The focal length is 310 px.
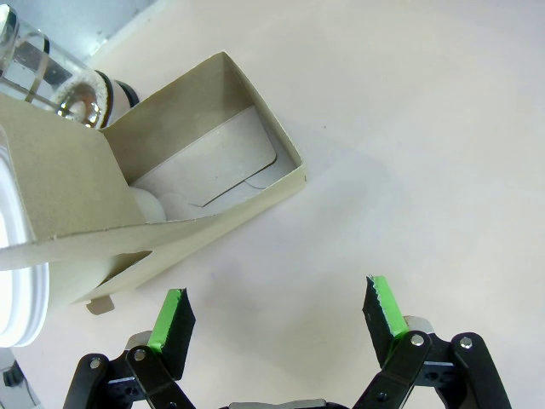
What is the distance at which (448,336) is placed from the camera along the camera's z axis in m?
0.214

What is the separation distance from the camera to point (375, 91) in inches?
9.34

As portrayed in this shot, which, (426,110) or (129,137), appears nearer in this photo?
(129,137)

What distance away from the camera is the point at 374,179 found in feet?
0.764

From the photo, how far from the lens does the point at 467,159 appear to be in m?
0.222

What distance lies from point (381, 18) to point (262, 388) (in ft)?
1.150

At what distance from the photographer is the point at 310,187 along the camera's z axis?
0.786 feet

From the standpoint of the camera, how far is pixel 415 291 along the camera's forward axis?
0.727ft

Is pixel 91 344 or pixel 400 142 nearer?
pixel 400 142

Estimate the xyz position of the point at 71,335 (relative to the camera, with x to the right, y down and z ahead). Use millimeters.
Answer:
(-214, 135, 262)

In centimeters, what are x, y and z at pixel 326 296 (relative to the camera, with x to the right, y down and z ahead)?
(4.2, 6.8, 23.2)

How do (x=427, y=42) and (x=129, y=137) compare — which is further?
(x=427, y=42)

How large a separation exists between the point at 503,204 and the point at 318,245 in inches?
6.66

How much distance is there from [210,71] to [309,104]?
98 mm

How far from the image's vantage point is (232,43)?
259 millimetres

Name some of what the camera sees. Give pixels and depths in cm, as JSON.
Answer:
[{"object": "carrier", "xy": [205, 112], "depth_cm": 21.8}, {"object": "white lidded cup", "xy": [19, 302], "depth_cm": 8.7}]

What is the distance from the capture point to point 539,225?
20.7cm

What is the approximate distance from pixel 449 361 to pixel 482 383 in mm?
17
